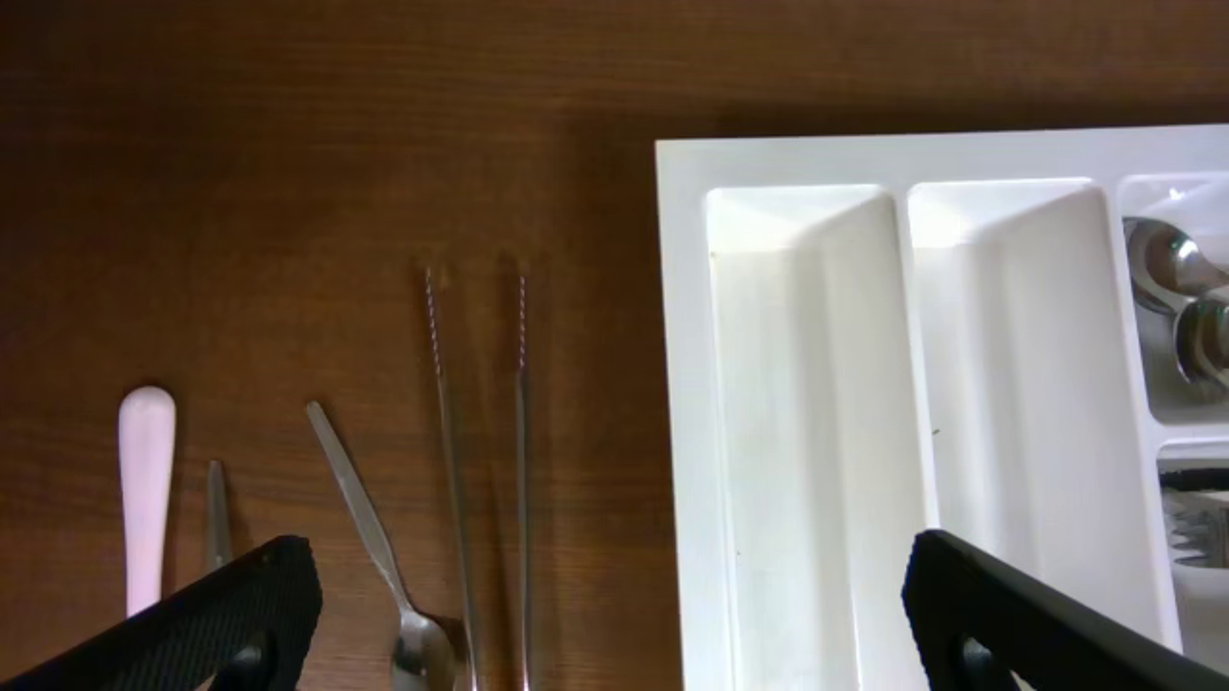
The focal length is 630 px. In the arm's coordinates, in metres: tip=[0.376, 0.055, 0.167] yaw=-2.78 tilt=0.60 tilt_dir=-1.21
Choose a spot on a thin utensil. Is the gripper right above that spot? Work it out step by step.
Thin utensil: at (433, 308)
Where the gripper would land: (613, 483)
Error right in the picture ≈ -0.081 m
Error up in the picture ≈ 0.076 m
Picture right, in the arm's axes = (cos(yaw), sin(yaw)) = (cos(-2.78), sin(-2.78)) = (-0.935, -0.354)
Picture up, in the arm's axes = (-sin(yaw), cos(yaw)) = (0.354, -0.935)
Move = error right · picture right + error up · picture up = -0.081 · (-0.935, -0.354) + 0.076 · (0.354, -0.935) = (0.103, -0.042) m
New position = tip + move = (0.376, 0.055) + (0.103, -0.042) = (0.479, 0.013) m
Distance to move = √(0.103² + (-0.042)²) = 0.111 m
Lined up (within 0.02 m)? 0.111 ≥ 0.02, so no
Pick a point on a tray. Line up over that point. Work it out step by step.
Tray: at (918, 386)
Where the gripper would land: (613, 483)
Error right in the picture ≈ 0.111 m
Error up in the picture ≈ 0.039 m
Picture right, in the arm's axes = (cos(yaw), sin(yaw)) = (cos(-2.78), sin(-2.78)) = (-0.935, -0.354)
Picture up, in the arm's axes = (-sin(yaw), cos(yaw)) = (0.354, -0.935)
Move = error right · picture right + error up · picture up = 0.111 · (-0.935, -0.354) + 0.039 · (0.354, -0.935) = (-0.090, -0.076) m
New position = tip + move = (0.376, 0.055) + (-0.090, -0.076) = (0.286, -0.021) m
Distance to move = √((-0.090)² + (-0.076)²) = 0.118 m
Lined up before moving (within 0.02 m)? 0.118 ≥ 0.02, so no
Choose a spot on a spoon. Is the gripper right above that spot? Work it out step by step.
Spoon: at (433, 661)
Where the gripper would land: (613, 483)
Error right in the picture ≈ -0.075 m
Error up in the picture ≈ -0.073 m
Picture right, in the arm's axes = (cos(yaw), sin(yaw)) = (cos(-2.78), sin(-2.78)) = (-0.935, -0.354)
Picture up, in the arm's axes = (-sin(yaw), cos(yaw)) = (0.354, -0.935)
Move = error right · picture right + error up · picture up = -0.075 · (-0.935, -0.354) + (-0.073) · (0.354, -0.935) = (0.044, 0.095) m
New position = tip + move = (0.376, 0.055) + (0.044, 0.095) = (0.420, 0.150) m
Distance to move = √(0.044² + 0.095²) = 0.105 m
Lined up (within 0.02 m)? 0.105 ≥ 0.02, so no
